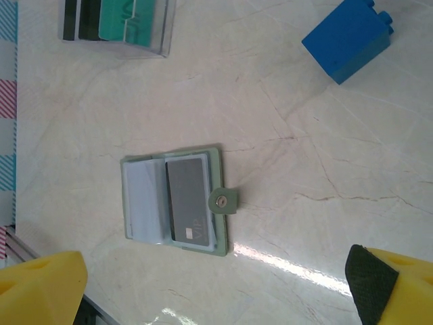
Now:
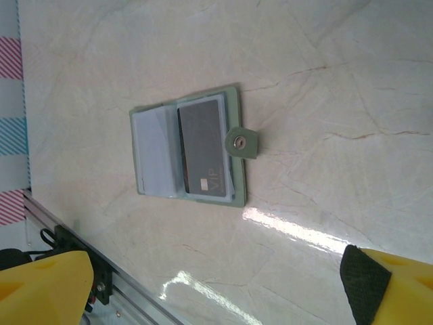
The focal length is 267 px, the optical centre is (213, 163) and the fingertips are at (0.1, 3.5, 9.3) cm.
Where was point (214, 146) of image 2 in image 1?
[198, 199]
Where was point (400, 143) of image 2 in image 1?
[355, 206]
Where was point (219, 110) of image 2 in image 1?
[203, 168]
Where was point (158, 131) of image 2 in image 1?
[147, 181]
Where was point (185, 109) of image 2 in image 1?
[173, 163]
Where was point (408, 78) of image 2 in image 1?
[358, 153]
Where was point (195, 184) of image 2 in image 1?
[181, 233]
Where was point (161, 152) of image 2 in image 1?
[149, 201]
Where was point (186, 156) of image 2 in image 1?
[172, 206]
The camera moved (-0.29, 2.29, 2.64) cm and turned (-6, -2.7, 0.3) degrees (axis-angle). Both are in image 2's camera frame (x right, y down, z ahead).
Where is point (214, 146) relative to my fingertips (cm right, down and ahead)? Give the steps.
Same point in image 1: (198, 199)
Lens distortion: small
Without the rotation = (198, 199) rotated by (6, 2.7, -0.3) degrees = (211, 171)
Shift in y = 171 - 146 = 25 px
Pixels from centre = 171 - 163 = 8 px
Depth = (focal length · move down - pixels from centre · move ahead) / shift = (267 · 2.29 - 8 · 2.64) / 25 = (611.43 - 21.12) / 25 = 590.31 / 25 = 23.6 cm
Right of the camera = (x - centre x) · depth / focal length = (214 - 213) · 23.6 / 267 = 0.1 cm
Down from the camera = (y - centre y) · depth / focal length = (146 - 163) · 23.6 / 267 = -1.5 cm
Offset = (right, down, depth) - fingertips = (0.1, -1.5, 23.6) - (0.1, 3.5, 9.3) = (0.0, -5.0, 14.3) cm
Between the fingers? no
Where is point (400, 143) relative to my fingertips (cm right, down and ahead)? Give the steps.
Same point in image 1: (355, 206)
Lens distortion: small
Without the rotation = (355, 206) rotated by (6, 2.7, -0.3) degrees = (370, 178)
Shift in y = 178 - 143 = 35 px
Pixels from centre = 178 - 163 = 15 px
Depth = (focal length · move down - pixels from centre · move ahead) / shift = (267 · 2.29 - 15 · 2.64) / 35 = (611.43 - 39.6) / 35 = 571.83 / 35 = 16.3 cm
Right of the camera ≈ 11.6 cm
Down from the camera ≈ -1.3 cm
Offset = (right, down, depth) - fingertips = (11.6, -1.3, 16.3) - (0.1, 3.5, 9.3) = (11.5, -4.8, 7.0) cm
Between the fingers? no
